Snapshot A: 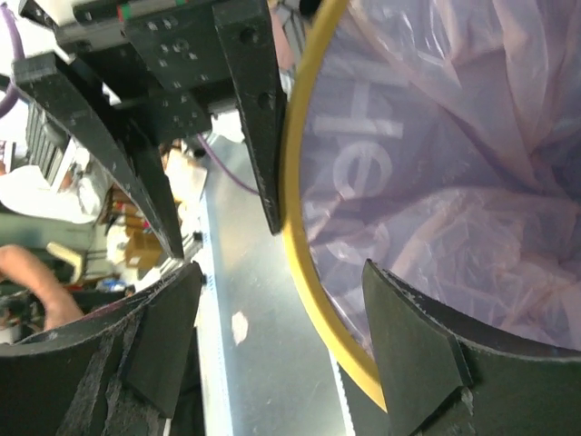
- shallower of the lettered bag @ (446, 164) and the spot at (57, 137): The lettered bag @ (446, 164)
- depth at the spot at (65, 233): 466.7 cm
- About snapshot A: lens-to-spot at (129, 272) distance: 400.0 cm
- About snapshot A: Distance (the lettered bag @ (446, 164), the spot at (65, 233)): 540.2 cm
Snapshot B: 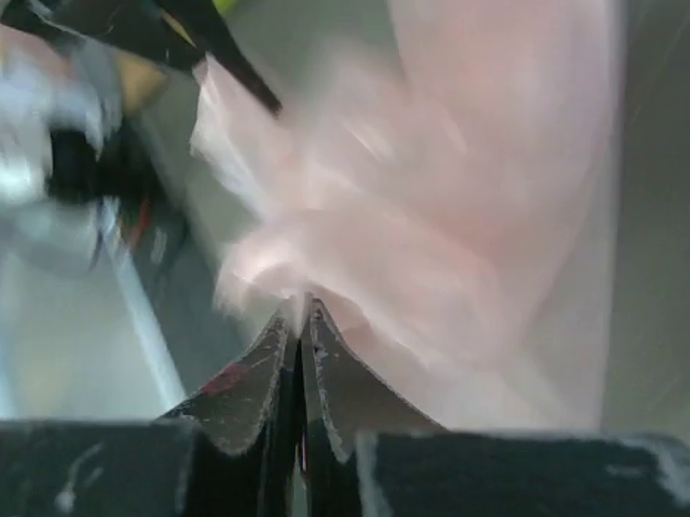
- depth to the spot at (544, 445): 3.4 cm
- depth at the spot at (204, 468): 3.6 cm
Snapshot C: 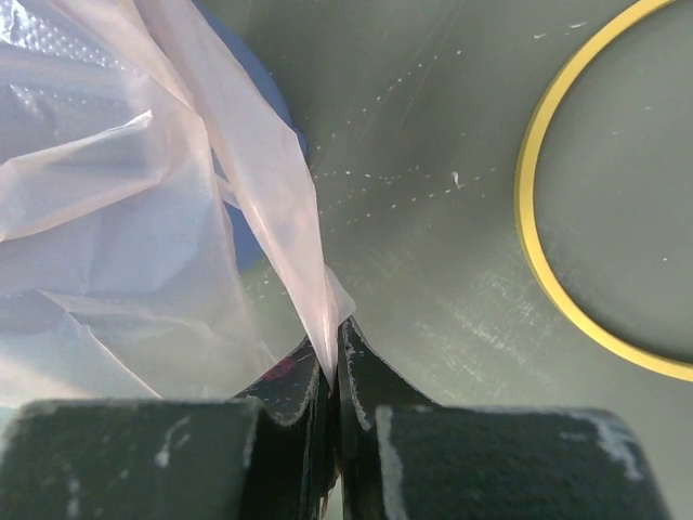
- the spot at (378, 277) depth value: 33.4 cm
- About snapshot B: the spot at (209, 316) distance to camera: 59.0 cm
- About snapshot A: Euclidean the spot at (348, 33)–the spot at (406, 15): 3.2 cm
